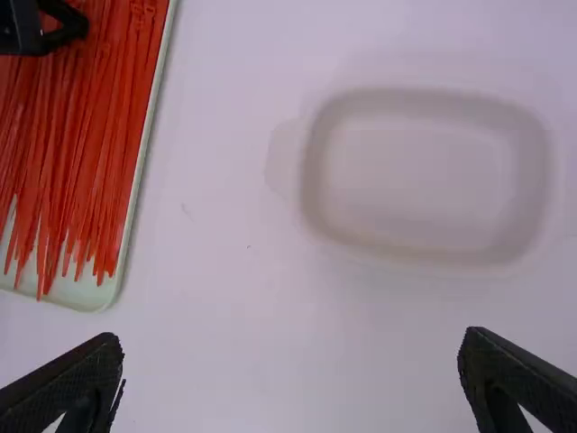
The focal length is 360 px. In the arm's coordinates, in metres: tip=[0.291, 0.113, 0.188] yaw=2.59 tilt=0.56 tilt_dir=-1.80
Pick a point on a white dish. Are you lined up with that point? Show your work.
White dish: at (424, 176)
Spot straight below the gripper: (342, 278)
Error right in the picture ≈ 0.072 m
Error up in the picture ≈ 0.088 m
Picture right, in the arm's axes = (cos(yaw), sin(yaw)) = (cos(2.59), sin(2.59)) = (-0.852, 0.524)
Picture up, in the arm's axes = (-sin(yaw), cos(yaw)) = (-0.524, -0.852)
Move = error right · picture right + error up · picture up = 0.072 · (-0.852, 0.524) + 0.088 · (-0.524, -0.852) = (-0.107, -0.037) m
Target = tip + move = (0.291, 0.113) + (-0.107, -0.037) = (0.184, 0.076) m
Distance to move = √((-0.107)² + (-0.037)²) = 0.113 m
Lined up (within 0.02 m)? 0.113 ≥ 0.02, so no
